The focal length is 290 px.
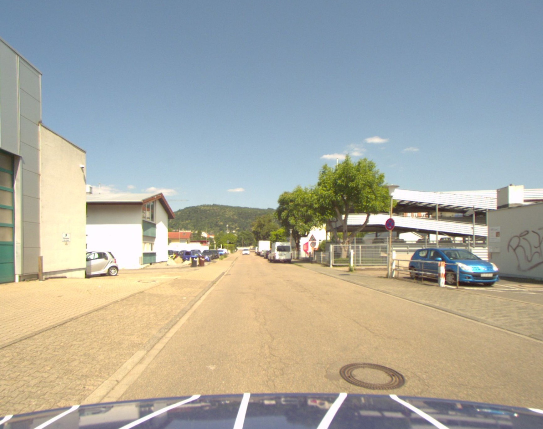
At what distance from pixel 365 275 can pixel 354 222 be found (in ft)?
56.1

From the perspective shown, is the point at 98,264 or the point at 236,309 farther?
the point at 98,264

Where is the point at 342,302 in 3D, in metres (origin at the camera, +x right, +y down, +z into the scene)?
(2.19, 2.79, 8.91)

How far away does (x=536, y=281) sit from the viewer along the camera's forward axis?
1305cm

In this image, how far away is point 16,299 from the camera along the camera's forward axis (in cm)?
755

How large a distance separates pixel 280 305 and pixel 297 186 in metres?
21.3

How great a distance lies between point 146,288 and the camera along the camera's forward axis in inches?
429

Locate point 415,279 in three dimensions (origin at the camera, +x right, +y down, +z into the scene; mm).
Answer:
(6478, 3029, 13346)

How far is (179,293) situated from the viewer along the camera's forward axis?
10417mm

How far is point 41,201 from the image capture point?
11.2m

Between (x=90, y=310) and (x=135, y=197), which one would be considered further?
(x=135, y=197)

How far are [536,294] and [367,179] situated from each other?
16012mm

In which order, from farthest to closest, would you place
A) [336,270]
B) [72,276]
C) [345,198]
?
[345,198] > [336,270] > [72,276]

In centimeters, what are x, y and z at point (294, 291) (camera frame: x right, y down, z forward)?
(87, 302, 1091)

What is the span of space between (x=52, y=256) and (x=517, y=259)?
21.1 meters

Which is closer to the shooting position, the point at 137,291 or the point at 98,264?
the point at 137,291

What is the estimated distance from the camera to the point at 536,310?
24.5 feet

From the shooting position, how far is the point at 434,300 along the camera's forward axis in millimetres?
9114

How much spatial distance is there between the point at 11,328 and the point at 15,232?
22.1 feet

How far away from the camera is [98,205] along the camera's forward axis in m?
21.3

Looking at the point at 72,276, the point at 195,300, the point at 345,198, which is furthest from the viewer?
the point at 345,198

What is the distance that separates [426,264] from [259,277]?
8.63m

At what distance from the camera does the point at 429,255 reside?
41.9 feet
